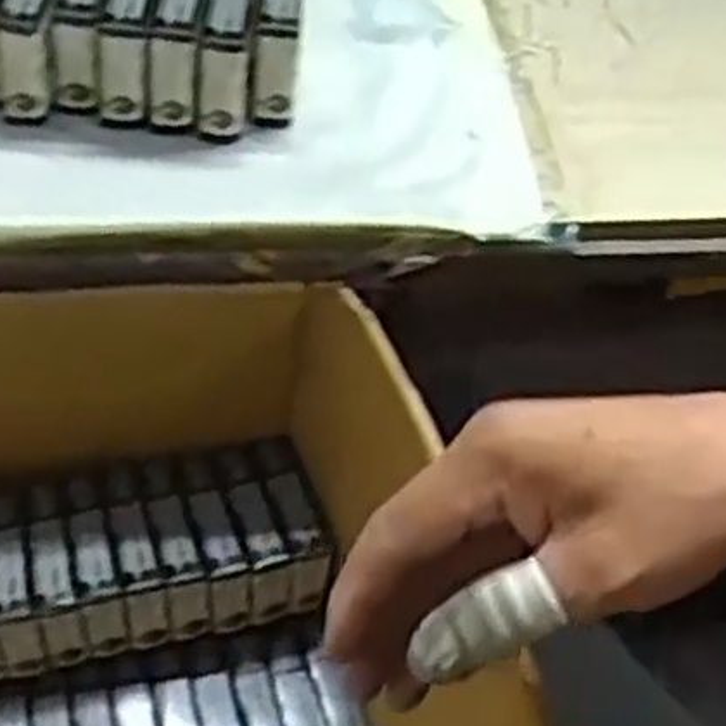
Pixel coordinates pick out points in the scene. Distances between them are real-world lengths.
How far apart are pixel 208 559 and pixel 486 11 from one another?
32.0 cm

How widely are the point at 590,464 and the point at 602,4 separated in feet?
1.34

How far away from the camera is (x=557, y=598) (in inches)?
12.97

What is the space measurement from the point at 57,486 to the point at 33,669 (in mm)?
85

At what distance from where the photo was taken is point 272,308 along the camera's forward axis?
0.54 m

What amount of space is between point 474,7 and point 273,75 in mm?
159

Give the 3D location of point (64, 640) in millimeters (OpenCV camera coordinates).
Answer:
(-139, 128, 571)

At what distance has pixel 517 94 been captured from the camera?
595mm

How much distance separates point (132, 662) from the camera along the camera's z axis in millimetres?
593

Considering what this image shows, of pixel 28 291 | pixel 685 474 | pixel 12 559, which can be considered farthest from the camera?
pixel 12 559

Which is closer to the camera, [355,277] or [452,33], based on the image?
[355,277]

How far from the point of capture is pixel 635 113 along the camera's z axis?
0.59m

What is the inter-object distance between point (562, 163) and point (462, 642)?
293 mm

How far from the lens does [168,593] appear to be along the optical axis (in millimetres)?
582

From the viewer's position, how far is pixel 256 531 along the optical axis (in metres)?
0.59

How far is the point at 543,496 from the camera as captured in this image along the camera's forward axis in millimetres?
331

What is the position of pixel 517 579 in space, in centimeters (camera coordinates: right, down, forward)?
(4.1, 5.8, 33.3)

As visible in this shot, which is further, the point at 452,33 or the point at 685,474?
the point at 452,33

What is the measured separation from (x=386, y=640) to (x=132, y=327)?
229 millimetres

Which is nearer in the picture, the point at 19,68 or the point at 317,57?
the point at 19,68

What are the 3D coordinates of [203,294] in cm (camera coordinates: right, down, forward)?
(-7.0, -3.0, 52.7)

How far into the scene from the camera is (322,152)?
54.7 cm

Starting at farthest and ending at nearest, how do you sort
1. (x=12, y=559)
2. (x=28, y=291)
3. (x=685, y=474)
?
1. (x=12, y=559)
2. (x=28, y=291)
3. (x=685, y=474)
